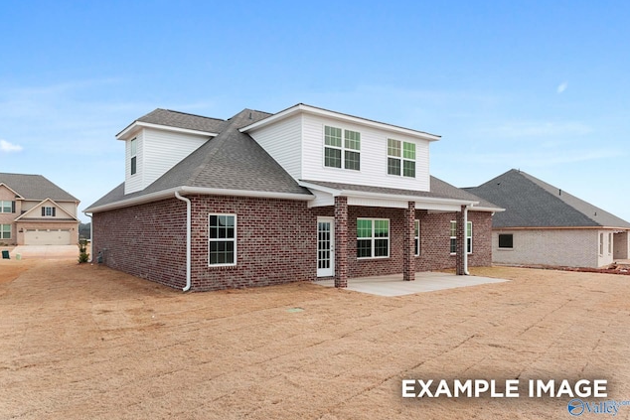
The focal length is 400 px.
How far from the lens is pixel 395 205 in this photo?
14617 millimetres

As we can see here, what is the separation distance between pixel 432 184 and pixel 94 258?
1916 centimetres

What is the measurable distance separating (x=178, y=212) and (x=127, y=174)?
21.9 feet

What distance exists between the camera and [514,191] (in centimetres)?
2960

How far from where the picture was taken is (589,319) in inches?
354

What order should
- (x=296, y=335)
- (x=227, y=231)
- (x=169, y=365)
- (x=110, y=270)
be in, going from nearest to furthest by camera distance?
1. (x=169, y=365)
2. (x=296, y=335)
3. (x=227, y=231)
4. (x=110, y=270)

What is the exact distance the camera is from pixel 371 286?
13.6 m

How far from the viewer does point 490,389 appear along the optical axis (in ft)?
16.0

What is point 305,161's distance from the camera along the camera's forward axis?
571 inches

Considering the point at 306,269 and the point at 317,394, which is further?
the point at 306,269

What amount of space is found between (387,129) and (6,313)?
44.4ft

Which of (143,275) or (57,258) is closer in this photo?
(143,275)

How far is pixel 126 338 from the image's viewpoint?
7141mm

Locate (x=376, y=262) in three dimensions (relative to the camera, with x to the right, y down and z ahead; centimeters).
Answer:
(253, 218, 1663)

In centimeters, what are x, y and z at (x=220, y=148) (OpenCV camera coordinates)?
(-360, -234, 1523)

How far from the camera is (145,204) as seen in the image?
601 inches

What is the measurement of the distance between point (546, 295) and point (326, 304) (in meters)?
7.06

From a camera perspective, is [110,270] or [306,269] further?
[110,270]

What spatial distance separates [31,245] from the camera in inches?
1718

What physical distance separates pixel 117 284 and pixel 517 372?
41.8 feet

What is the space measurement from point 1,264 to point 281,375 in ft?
79.0

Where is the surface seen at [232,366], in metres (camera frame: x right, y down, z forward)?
(-1.16, 2.19, 5.60)

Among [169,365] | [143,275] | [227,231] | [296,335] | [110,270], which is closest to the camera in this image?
[169,365]
